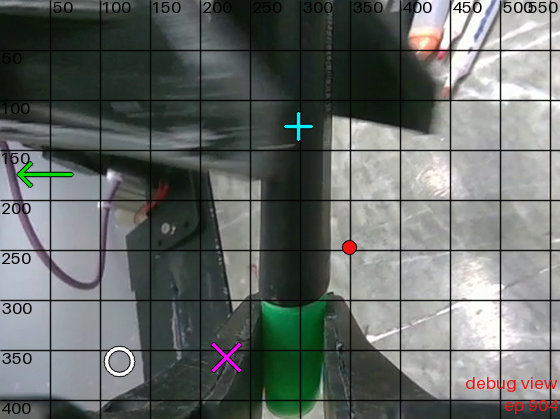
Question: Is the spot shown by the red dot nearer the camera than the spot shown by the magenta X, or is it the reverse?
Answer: The spot shown by the magenta X.

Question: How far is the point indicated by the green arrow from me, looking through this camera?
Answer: Approximately 79.7 centimeters.

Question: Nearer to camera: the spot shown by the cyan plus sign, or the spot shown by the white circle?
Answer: The spot shown by the cyan plus sign.

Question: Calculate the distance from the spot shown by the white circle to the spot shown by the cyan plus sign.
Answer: Approximately 46.9 centimeters.

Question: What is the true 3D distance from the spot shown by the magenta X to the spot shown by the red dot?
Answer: Approximately 28.3 centimeters.

